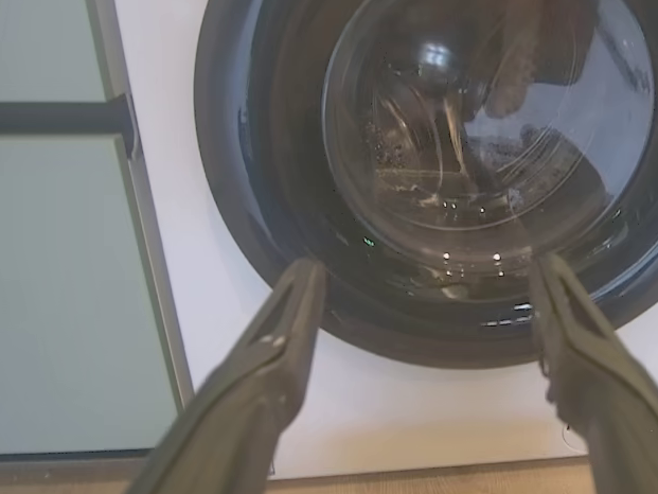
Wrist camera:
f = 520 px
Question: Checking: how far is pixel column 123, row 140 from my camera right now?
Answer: 17.9 inches

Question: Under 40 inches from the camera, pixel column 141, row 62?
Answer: yes

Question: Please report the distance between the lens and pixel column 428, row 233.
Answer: 19.4 inches

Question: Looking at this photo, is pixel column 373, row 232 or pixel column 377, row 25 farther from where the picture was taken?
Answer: pixel column 373, row 232

